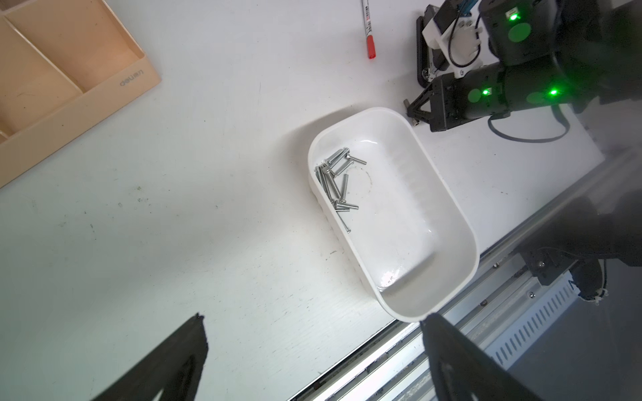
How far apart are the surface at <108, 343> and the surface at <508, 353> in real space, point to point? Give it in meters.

About 0.527 m.

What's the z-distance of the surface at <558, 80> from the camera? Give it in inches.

About 8.0 in.

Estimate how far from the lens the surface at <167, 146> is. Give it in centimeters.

About 30.9 cm.

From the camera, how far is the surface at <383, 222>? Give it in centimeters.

About 34.2 cm.

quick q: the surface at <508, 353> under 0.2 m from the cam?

No.

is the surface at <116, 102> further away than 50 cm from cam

No.

